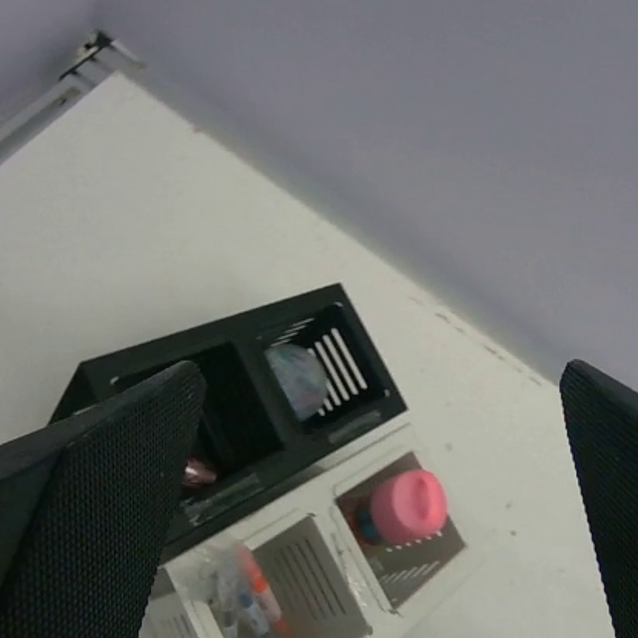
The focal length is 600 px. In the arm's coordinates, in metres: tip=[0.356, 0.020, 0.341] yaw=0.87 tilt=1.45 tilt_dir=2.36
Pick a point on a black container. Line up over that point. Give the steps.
Black container: pixel (251, 438)
Going straight down, the gripper lands at: (97, 584)
Error right in the picture: about 0.054 m
Error up in the picture: about 0.080 m
Picture right, in the arm's axes = (cos(yaw), sin(yaw)) = (cos(0.87), sin(0.87)) = (0.645, 0.764)
Picture up, in the arm's axes = (-sin(yaw), cos(yaw)) = (-0.764, 0.645)
Move = error right * picture right + error up * picture up = 0.054 * (0.645, 0.764) + 0.080 * (-0.764, 0.645) = (-0.026, 0.093) m
Target = tip + move = (0.356, 0.020) + (-0.026, 0.093) = (0.330, 0.113) m
Distance to move = sqrt((-0.026)^2 + 0.093^2) = 0.097 m
Lined up already (within 0.02 m)? 0.097 >= 0.02, so no
